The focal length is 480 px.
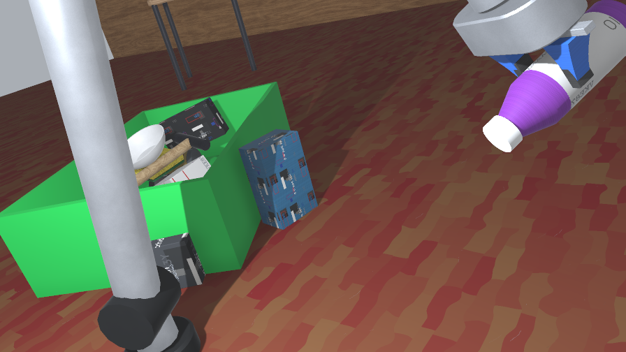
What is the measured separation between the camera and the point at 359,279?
0.697m

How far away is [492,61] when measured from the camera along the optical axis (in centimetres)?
156.5

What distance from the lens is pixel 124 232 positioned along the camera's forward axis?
0.532m

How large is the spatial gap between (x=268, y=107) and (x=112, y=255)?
66.9 cm

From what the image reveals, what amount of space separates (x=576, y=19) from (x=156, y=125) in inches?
38.01

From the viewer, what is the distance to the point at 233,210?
31.96 inches

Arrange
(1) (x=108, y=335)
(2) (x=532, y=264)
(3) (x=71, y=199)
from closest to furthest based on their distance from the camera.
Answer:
(1) (x=108, y=335) < (2) (x=532, y=264) < (3) (x=71, y=199)

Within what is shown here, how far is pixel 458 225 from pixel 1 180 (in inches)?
65.29

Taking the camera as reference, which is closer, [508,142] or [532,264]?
[508,142]

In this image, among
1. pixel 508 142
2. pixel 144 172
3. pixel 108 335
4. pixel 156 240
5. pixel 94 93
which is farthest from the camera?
pixel 144 172

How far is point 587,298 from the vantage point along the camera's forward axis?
1.838 ft

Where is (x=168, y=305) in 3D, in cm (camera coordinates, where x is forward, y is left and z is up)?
(60.2, 18.2, -16.3)

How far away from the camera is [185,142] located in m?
1.133

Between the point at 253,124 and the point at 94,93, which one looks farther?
the point at 253,124

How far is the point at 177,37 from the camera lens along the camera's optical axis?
9.021 feet

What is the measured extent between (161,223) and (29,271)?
11.20 inches

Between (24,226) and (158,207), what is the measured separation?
0.818 ft

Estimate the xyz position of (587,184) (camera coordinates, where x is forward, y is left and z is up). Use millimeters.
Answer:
(779, -447, -13)

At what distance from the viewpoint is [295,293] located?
27.71 inches

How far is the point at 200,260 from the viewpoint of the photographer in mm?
803

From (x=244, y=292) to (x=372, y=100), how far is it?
3.022 feet

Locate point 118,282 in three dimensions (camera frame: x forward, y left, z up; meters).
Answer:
(0.558, 0.227, -0.124)
